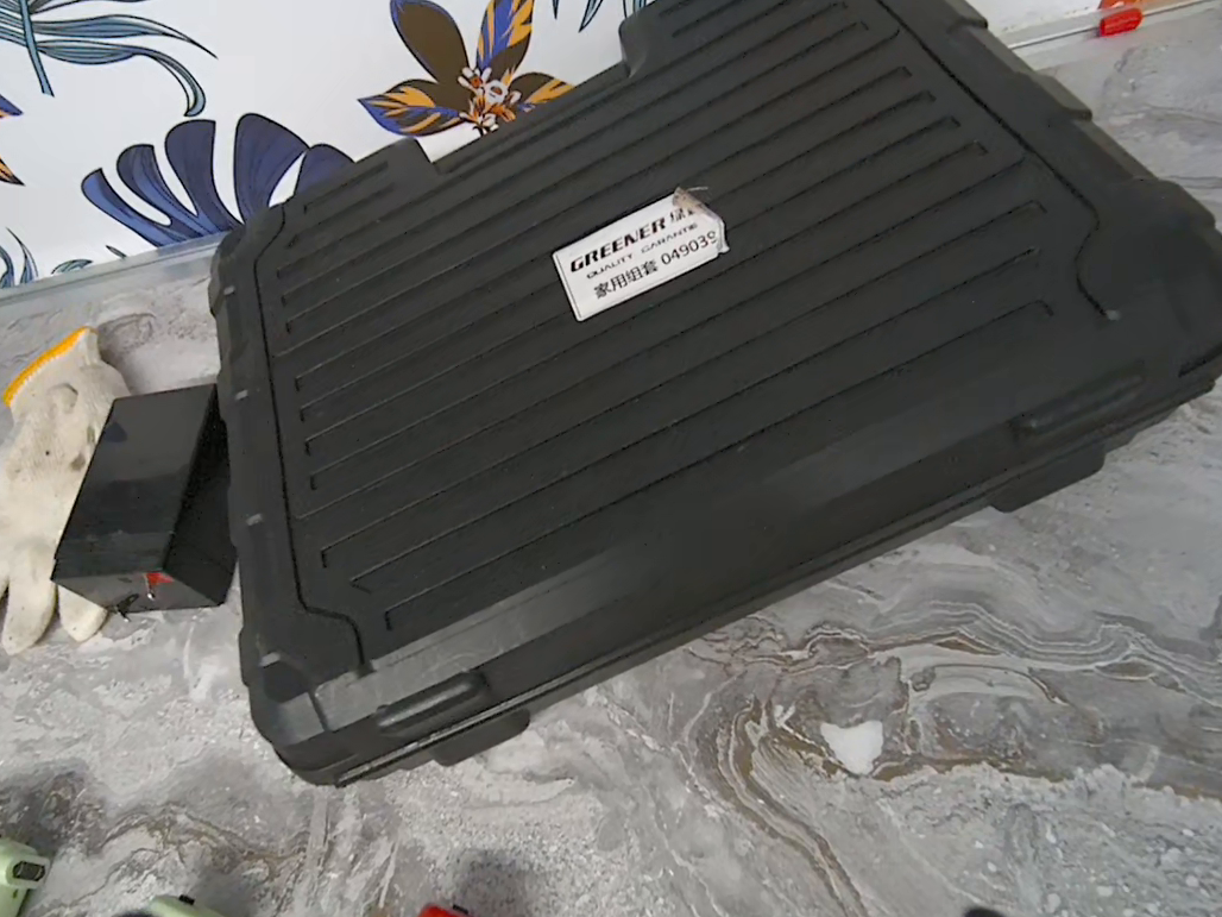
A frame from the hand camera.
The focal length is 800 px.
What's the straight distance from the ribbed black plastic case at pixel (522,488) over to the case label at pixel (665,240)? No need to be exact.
approx. 113 mm

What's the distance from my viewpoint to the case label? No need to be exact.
approx. 321 mm

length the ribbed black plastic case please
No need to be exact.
approx. 350 mm

